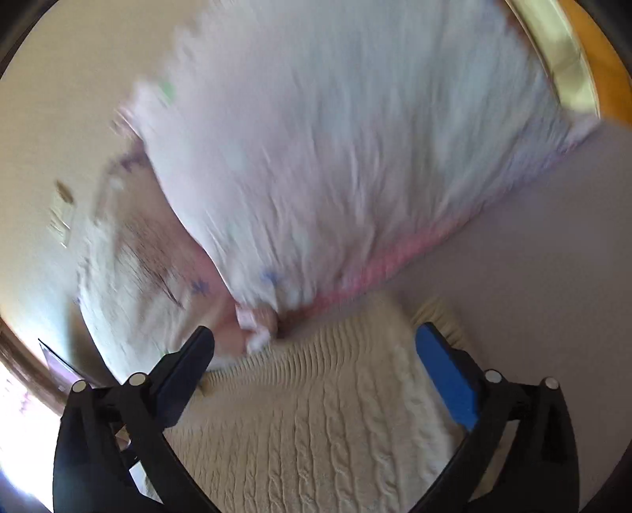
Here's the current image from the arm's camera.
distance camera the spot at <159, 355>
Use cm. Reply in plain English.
Maybe 29.2 cm.
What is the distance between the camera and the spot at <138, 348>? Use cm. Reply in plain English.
29.4 cm from the camera.
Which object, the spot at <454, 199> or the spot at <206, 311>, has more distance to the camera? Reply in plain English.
The spot at <206, 311>, it's more distant.
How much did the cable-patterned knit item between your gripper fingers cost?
I can't tell what it cost from the photo.
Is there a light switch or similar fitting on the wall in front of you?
Yes, a small pale fitting that looks like a switch or outlet is on the wall at the left.
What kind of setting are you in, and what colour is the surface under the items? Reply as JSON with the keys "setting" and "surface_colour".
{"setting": "a bed or similar soft furniture indoors", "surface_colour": "greyish mauve"}
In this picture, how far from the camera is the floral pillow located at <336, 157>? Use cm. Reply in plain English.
14.3 cm from the camera.
